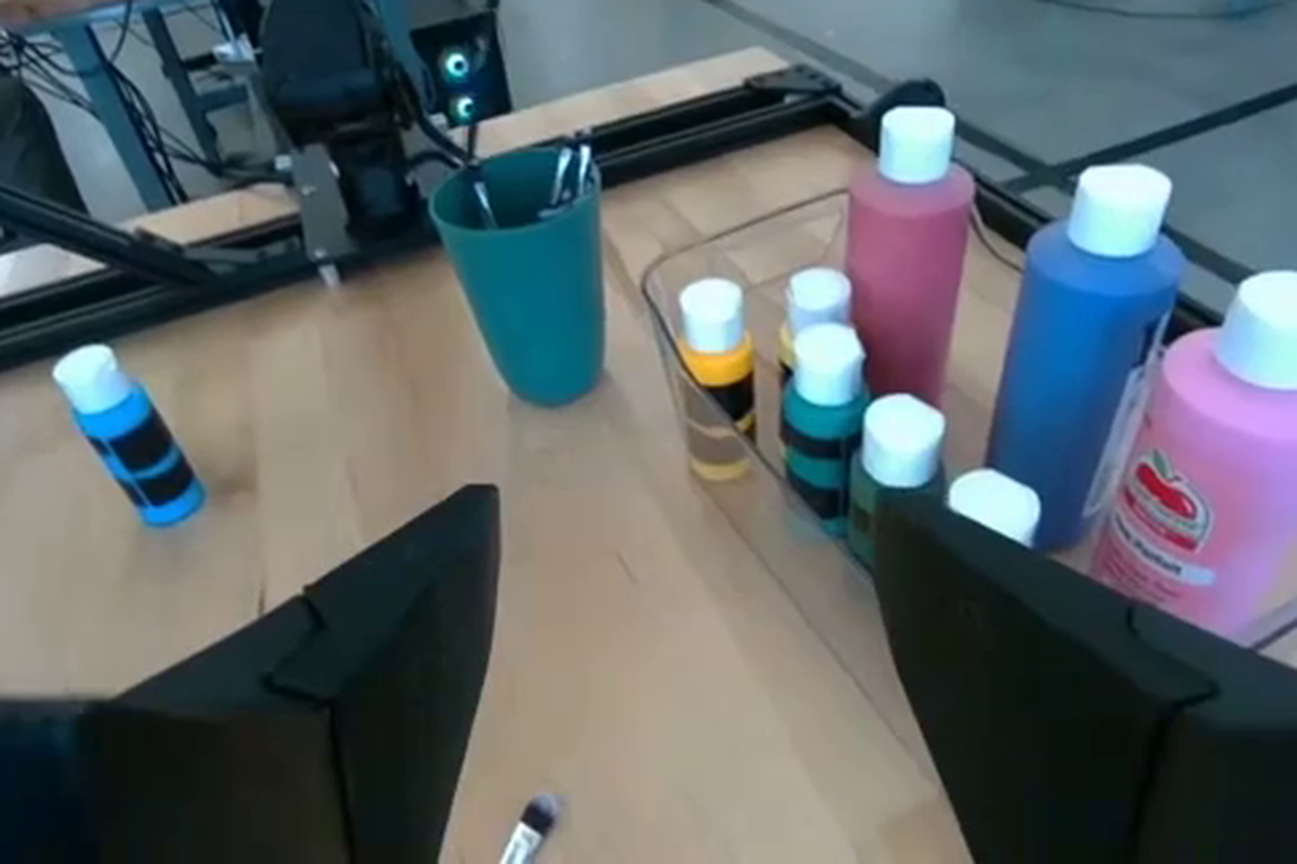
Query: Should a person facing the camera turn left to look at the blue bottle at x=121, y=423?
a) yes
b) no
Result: b) no
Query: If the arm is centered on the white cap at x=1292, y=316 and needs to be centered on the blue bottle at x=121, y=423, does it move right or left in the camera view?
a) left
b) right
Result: a) left
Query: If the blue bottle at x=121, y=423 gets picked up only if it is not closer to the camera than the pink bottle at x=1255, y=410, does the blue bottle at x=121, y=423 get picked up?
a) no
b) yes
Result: b) yes
